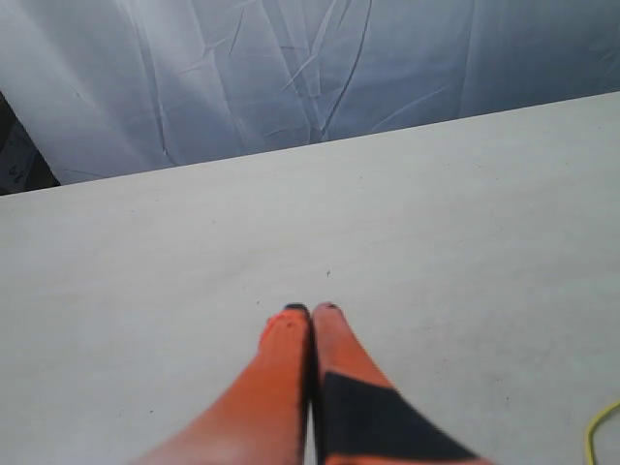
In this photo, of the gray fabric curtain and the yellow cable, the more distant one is the gray fabric curtain.
